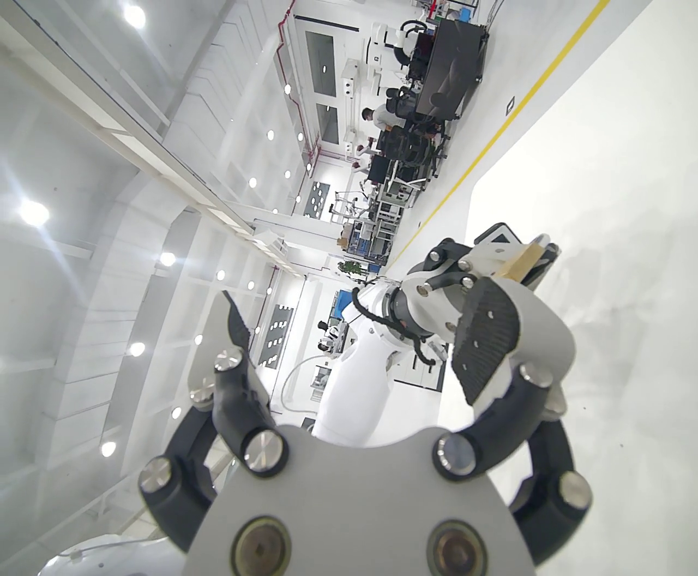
<question>Could you figure out which of the surface at <324, 124> and the brass lock located at <518, 261> is farther away?</question>
<answer>The surface at <324, 124></answer>
<question>What's the distance to the surface at <468, 54> from the camera position (metres)?</question>
<answer>About 2.94 m</answer>
<question>Measure how far the surface at <468, 54> and the brass lock located at <518, 261> are from each other. [metres]</question>
<answer>About 4.00 m</answer>
<question>The surface at <606, 23> and the surface at <354, 261>: which of them is farther from the lens?</question>
<answer>The surface at <354, 261></answer>
<question>What's the straight distance from the surface at <324, 124> over to the surface at <554, 337> (metres)?</question>
<answer>About 6.92 m</answer>
<question>Work out how far the surface at <342, 36> is from the camera's viewpoint. [metres]</question>
<answer>About 4.49 m</answer>
